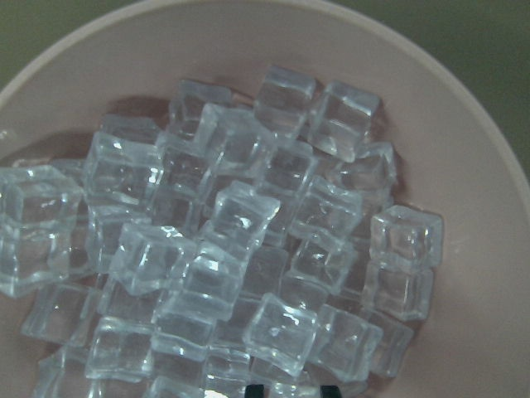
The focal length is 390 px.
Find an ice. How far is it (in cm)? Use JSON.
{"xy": [341, 119], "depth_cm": 15.8}
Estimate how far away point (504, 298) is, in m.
0.134
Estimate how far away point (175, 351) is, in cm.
15.3
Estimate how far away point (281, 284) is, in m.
0.167
